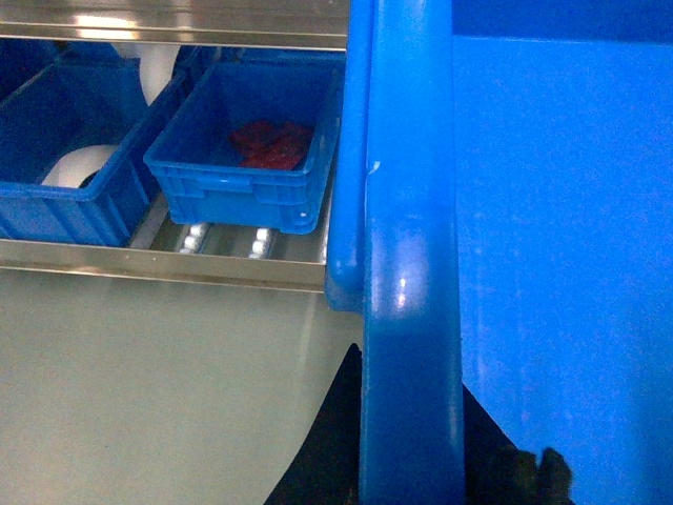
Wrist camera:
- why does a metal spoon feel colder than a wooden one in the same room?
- metal conducts heat away from your hand faster than wood does.
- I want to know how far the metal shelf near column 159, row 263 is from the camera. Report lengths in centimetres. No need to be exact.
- approximately 91 cm
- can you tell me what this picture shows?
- a close-up of a big shiny blue object in front of a dark gripper, with blue bins on a metal shelf and a plain floor behind it.
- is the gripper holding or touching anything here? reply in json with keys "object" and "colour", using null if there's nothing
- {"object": "large smooth item with a rounded edge", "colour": "blue"}
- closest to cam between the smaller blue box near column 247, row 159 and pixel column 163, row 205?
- pixel column 163, row 205
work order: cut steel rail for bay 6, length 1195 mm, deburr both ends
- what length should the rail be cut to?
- 1195 mm
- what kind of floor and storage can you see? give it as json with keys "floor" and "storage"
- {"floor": "smooth and greyish", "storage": "metal shelving"}
